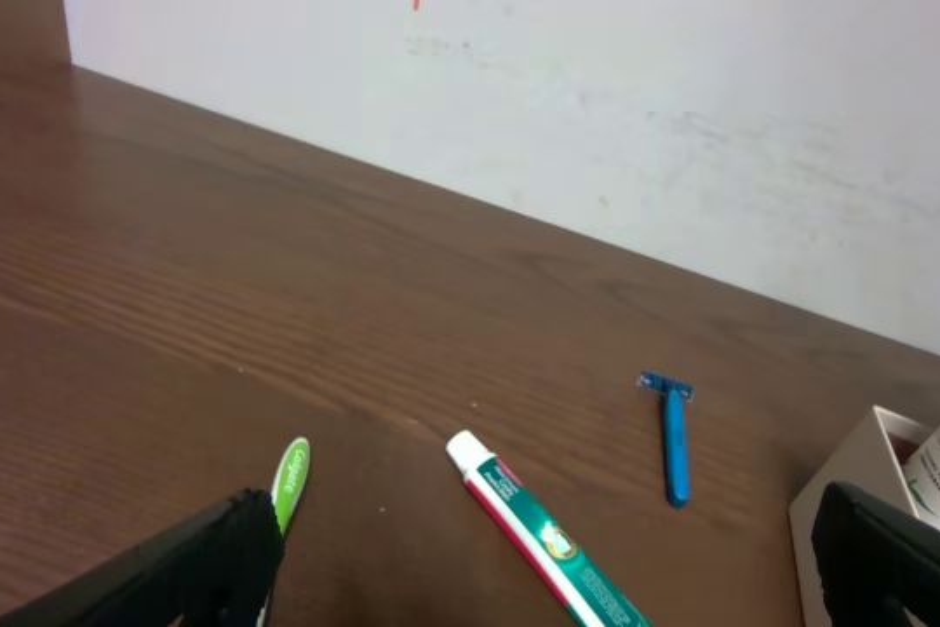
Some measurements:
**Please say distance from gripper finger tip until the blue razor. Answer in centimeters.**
32.5 cm.

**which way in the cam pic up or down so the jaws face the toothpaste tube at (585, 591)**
Down.

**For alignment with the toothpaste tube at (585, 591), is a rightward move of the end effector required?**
Yes.

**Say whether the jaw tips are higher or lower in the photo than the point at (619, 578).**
Higher.

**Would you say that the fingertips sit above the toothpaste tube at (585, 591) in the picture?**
Yes.

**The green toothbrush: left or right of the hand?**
Left.

